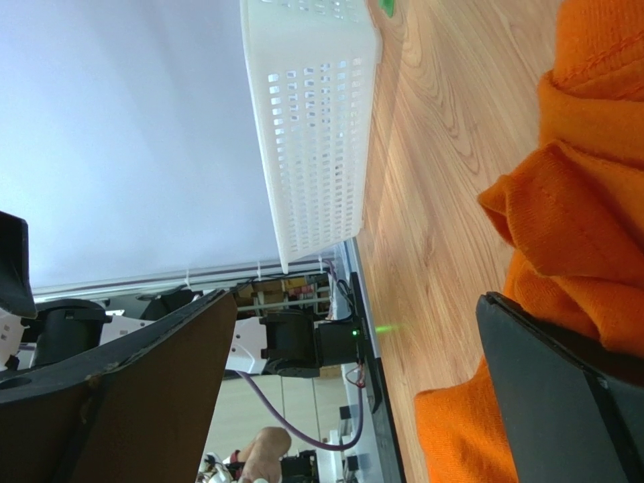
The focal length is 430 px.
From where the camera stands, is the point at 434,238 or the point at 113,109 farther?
the point at 113,109

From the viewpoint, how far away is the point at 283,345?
22.82 inches

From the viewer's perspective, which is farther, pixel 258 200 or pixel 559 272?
pixel 258 200

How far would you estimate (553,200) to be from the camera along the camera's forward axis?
0.316 feet

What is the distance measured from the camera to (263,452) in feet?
3.53

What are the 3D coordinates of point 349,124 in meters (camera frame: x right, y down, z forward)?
(0.026, -0.110, 0.404)

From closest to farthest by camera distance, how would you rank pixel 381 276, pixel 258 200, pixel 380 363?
pixel 381 276, pixel 380 363, pixel 258 200

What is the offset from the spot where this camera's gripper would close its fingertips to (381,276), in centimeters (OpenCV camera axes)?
(5.5, 2.2, 32.7)

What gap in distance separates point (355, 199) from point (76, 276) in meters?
0.73

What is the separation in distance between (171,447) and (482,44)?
18.5 cm

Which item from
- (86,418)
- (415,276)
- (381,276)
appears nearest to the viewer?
(86,418)

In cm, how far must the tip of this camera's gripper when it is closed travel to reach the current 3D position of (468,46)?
12.9

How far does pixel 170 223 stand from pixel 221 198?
117 millimetres

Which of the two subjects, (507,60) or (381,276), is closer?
(507,60)

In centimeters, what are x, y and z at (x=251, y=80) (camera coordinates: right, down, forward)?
(-5.2, -12.0, 32.7)

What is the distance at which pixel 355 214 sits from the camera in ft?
1.71

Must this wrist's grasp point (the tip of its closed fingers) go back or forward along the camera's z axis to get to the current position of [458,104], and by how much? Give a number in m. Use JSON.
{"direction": "forward", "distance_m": 0.063}

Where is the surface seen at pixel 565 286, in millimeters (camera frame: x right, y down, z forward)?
(56, 10, 95)

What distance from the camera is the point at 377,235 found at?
46.9cm

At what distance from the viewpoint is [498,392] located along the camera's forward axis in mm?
121

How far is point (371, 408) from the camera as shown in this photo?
594 mm

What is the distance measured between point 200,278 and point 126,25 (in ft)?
1.85

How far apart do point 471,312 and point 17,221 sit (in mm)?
284

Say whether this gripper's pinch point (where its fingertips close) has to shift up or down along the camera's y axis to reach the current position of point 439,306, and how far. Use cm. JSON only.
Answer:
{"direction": "down", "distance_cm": 2.6}

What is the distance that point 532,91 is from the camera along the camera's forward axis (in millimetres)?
147

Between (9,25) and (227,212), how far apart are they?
0.41 metres

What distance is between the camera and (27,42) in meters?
0.56
